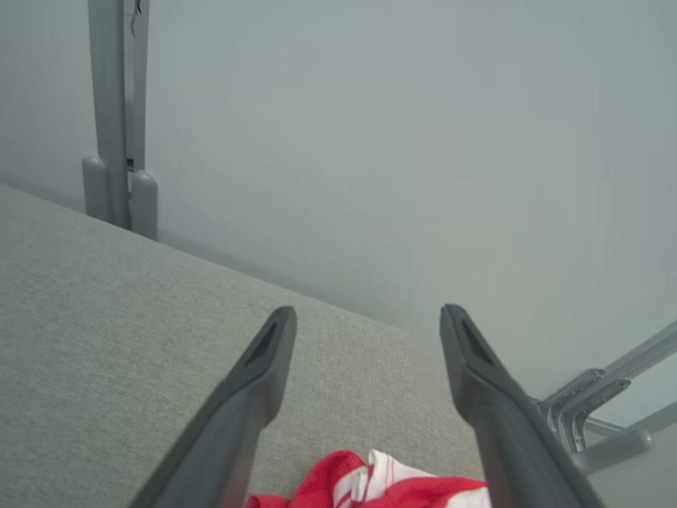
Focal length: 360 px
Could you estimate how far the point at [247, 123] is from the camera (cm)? 51.0
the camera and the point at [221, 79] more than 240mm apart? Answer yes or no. Yes.
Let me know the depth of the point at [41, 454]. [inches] 7.5
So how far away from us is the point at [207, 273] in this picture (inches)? 13.6
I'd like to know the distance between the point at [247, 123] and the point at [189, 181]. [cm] 15.0
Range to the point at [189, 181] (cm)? 58.5
